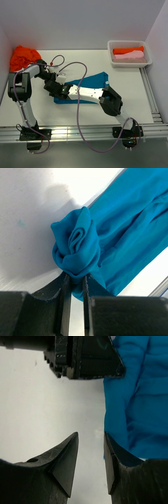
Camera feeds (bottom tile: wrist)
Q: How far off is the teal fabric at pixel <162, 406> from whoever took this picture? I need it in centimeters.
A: The depth is 17.9 cm.
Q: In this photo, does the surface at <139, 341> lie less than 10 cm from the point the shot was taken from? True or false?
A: false
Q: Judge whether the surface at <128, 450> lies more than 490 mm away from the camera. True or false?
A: false
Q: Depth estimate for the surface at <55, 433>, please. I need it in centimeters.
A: It's 29.3 cm away.
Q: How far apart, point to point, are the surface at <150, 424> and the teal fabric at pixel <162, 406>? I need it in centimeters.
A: Around 3.0 cm.
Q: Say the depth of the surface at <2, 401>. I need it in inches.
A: The depth is 14.5 in.
